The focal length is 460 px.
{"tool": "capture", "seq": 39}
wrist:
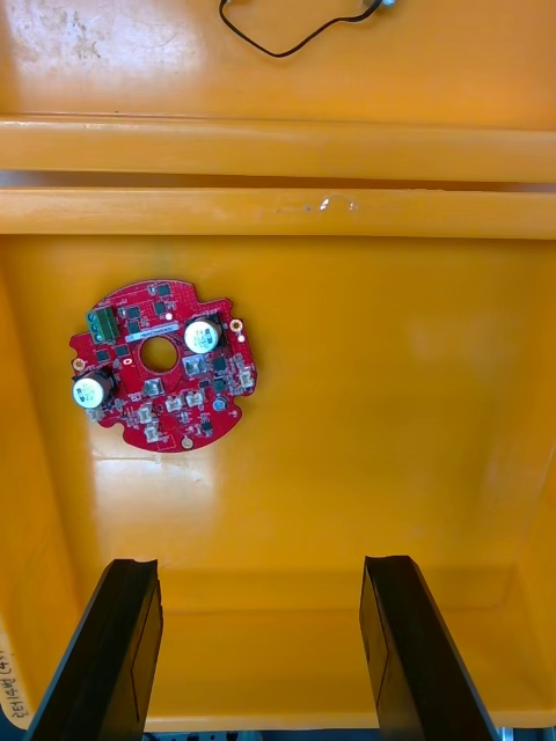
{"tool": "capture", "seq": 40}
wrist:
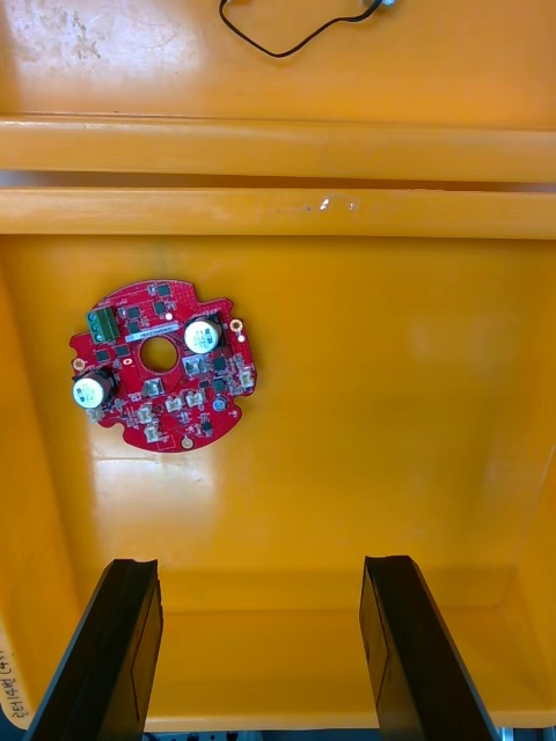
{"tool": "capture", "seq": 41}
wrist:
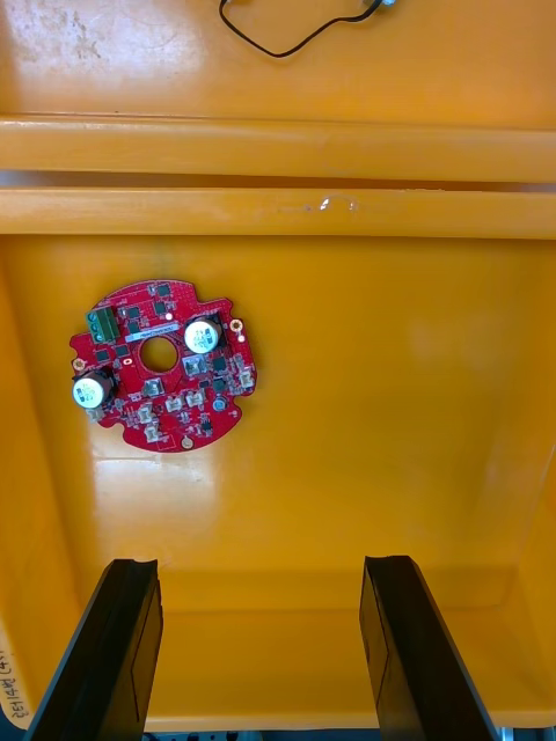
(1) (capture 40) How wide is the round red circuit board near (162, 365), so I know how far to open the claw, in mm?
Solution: 92
